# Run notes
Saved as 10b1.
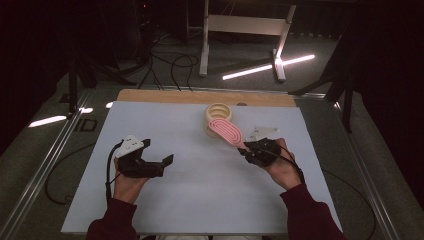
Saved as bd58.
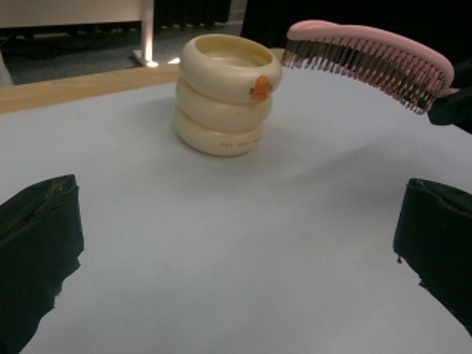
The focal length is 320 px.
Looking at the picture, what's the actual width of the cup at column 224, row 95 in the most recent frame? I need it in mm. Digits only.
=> 98
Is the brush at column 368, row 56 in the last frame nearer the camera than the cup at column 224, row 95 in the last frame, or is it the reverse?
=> brush
